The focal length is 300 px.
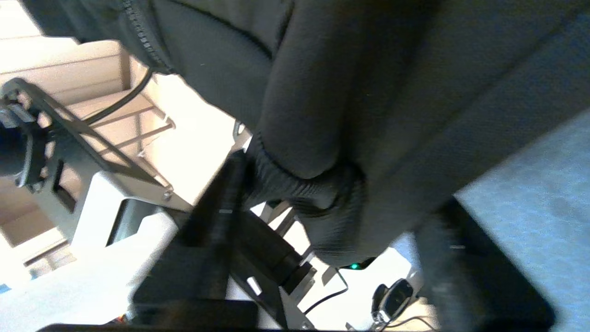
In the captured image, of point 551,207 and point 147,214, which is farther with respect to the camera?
point 147,214

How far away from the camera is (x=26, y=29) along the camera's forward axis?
41.71 inches

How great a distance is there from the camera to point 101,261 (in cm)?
26.0

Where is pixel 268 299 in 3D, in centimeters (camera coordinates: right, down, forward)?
(-2.9, 14.0, 31.8)

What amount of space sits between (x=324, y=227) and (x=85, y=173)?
13.91 inches

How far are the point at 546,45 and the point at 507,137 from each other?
0.077 feet

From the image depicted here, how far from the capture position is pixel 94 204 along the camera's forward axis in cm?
35.9

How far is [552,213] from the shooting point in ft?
0.33

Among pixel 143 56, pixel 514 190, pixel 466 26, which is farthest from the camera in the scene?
pixel 143 56

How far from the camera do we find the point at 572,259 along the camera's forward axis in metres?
0.10

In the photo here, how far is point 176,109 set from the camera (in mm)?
1449

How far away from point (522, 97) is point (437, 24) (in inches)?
1.11

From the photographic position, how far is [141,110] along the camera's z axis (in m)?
1.48

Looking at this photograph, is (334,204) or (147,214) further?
(147,214)

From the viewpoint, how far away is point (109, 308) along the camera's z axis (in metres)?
0.24

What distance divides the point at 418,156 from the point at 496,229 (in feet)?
0.16

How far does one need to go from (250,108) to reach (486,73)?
11.4 cm

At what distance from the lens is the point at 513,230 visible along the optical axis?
0.11 m

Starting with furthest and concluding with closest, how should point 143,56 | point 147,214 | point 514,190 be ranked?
1. point 147,214
2. point 143,56
3. point 514,190

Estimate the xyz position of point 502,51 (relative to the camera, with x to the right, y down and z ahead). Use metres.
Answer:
(0.050, -0.028, 0.071)

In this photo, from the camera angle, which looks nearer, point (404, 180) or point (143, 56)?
point (404, 180)

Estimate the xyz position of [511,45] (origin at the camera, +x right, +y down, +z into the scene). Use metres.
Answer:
(0.051, -0.029, 0.069)
